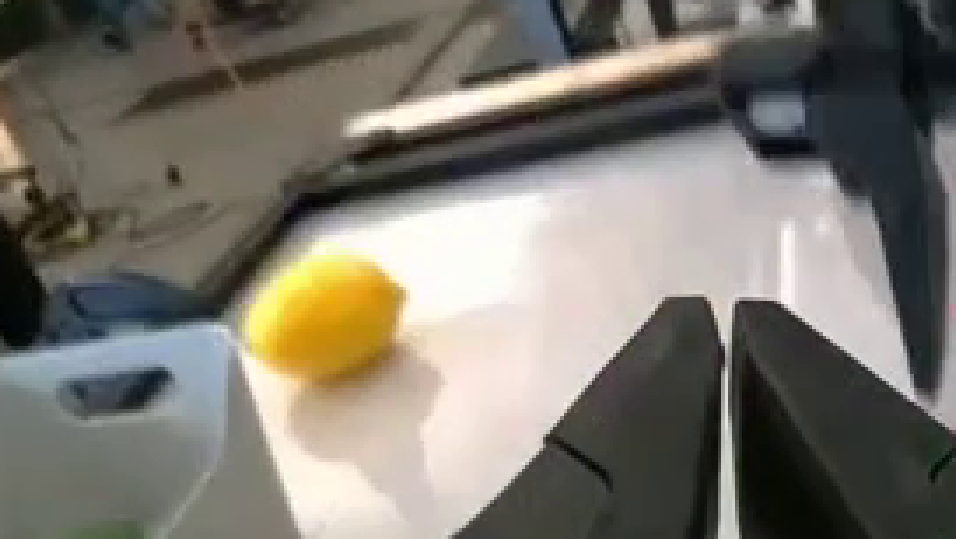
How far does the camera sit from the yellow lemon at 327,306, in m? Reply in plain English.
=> From where the picture was taken, the yellow lemon at 327,306 is about 0.492 metres away.
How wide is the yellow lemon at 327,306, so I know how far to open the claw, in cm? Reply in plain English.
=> The real-world width of the yellow lemon at 327,306 is close to 6.1 centimetres.
